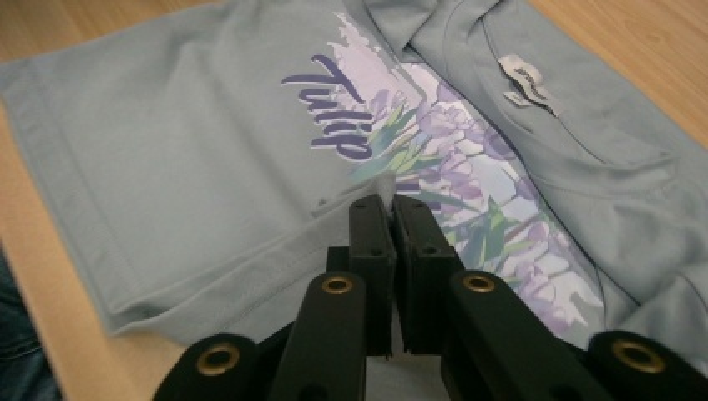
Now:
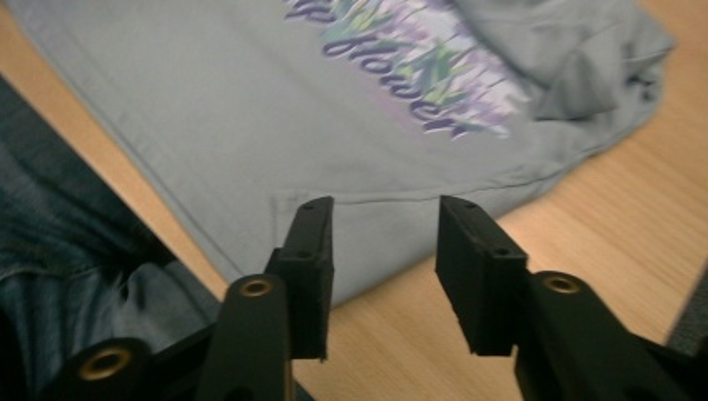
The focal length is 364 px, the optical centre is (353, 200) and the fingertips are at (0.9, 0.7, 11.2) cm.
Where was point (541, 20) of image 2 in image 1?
[629, 198]
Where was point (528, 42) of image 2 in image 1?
[610, 226]
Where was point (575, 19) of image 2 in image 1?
[679, 213]
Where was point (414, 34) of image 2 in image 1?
[465, 189]
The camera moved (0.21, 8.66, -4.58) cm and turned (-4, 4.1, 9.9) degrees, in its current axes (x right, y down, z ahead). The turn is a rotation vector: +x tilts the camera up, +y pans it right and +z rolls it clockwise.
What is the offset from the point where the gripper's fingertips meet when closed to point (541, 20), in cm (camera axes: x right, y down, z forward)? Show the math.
Match in image 1: (629, 198)
Lens distortion: small
With the camera's turn undone = (629, 198) rotated by (4, -4.1, -9.9) degrees = (586, 130)
Disparity in y = 130 - 20 = 110 px
Pixels from centre = 130 - 200 = -70 px
Depth = (focal length * move down - pixels from centre * move ahead) / disparity = (364 * 8.66 - (-70) * (-4.58)) / 110 = (3152.24 - 320.6) / 110 = 2831.64 / 110 = 25.7 cm
Right of the camera ~ 13.4 cm
Down from the camera ~ -12.8 cm
From the fingertips = (right, down, depth) - fingertips = (13.4, -12.8, 25.7) - (0.9, 0.7, 11.2) = (12.5, -13.5, 14.5) cm
If I closed now, would that point be between the fingertips? no
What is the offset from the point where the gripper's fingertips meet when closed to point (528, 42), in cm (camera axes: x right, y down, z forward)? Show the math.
Match in image 1: (610, 226)
Lens distortion: small
With the camera's turn undone = (610, 226) rotated by (4, -4.1, -9.9) degrees = (572, 160)
Disparity in y = 160 - 42 = 118 px
Pixels from centre = 160 - 200 = -40 px
Depth = (focal length * move down - pixels from centre * move ahead) / disparity = (364 * 8.66 - (-40) * (-4.58)) / 118 = (3152.24 - 183.2) / 118 = 2969.04 / 118 = 25.2 cm
Right of the camera = (x - centre x) * depth / focal length = (528 - 353) * 25.2 / 364 = 12.1 cm
Down from the camera = (y - centre y) * depth / focal length = (42 - 200) * 25.2 / 364 = -10.9 cm
From the fingertips = (right, down, depth) - fingertips = (12.1, -10.9, 25.2) - (0.9, 0.7, 11.2) = (11.2, -11.6, 14.0) cm
If I closed now, would that point be between the fingertips? no
